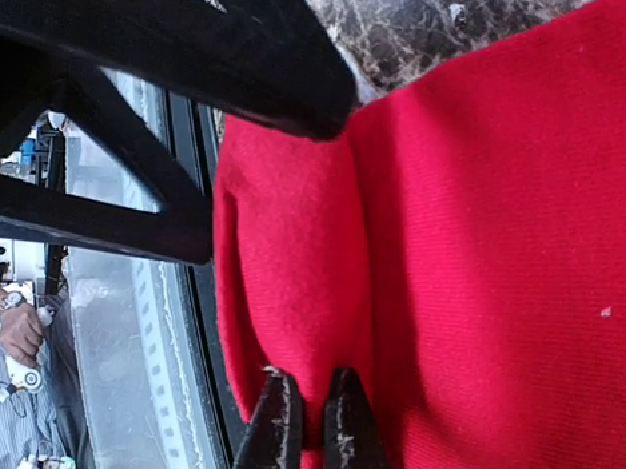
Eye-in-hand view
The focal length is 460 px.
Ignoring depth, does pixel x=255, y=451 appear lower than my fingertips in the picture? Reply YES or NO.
YES
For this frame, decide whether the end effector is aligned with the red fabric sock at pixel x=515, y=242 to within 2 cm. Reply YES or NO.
NO
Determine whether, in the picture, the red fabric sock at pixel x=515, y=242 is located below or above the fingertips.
above
